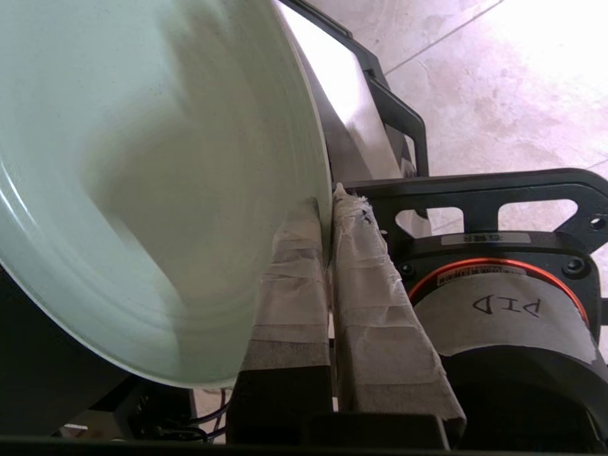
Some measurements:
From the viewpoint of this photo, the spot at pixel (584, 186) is 8.4 inches away.
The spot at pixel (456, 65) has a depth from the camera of 28.0 inches.
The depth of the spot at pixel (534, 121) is 28.4 inches.
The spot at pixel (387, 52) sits 28.7 inches from the camera.
